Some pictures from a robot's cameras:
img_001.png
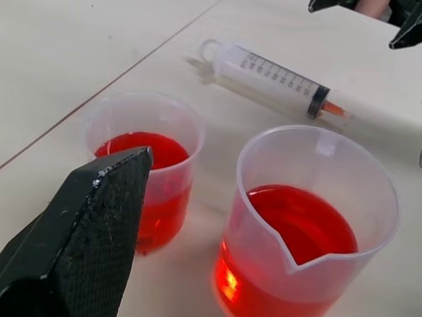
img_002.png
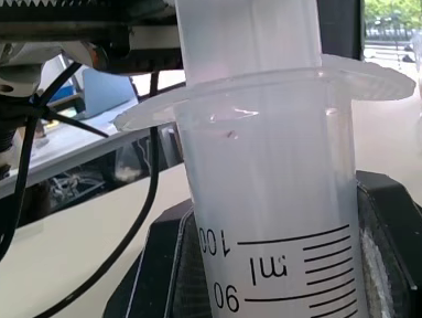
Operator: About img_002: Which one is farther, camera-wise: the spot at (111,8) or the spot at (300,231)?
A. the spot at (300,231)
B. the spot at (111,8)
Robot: B
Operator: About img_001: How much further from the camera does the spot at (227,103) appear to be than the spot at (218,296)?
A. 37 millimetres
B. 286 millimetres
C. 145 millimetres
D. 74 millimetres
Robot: C
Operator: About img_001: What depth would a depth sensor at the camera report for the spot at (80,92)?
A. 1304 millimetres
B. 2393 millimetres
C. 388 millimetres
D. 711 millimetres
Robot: C
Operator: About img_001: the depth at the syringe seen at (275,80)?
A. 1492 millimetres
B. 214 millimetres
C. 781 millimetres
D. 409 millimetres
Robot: D
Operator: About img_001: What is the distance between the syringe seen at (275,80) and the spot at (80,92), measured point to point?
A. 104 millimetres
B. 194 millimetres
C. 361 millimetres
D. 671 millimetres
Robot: B
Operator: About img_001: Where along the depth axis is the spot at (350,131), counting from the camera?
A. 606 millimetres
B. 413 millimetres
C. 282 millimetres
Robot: B
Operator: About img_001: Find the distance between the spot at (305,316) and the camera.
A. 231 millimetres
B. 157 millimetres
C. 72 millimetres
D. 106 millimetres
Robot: A
